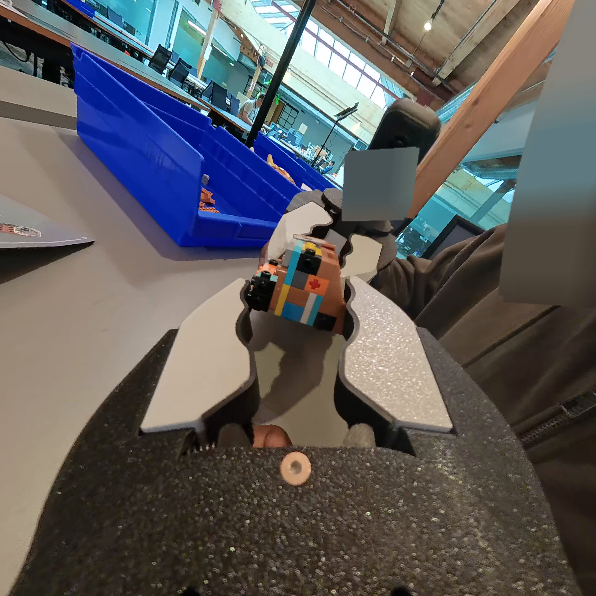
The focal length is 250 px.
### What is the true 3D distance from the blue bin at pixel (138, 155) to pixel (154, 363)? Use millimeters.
304

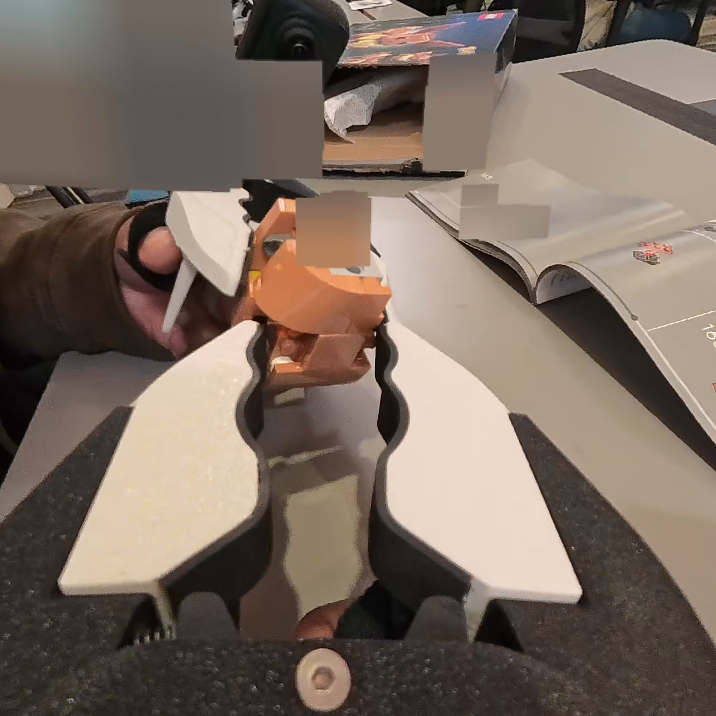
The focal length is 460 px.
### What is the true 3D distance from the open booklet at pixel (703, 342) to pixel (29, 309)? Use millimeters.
369

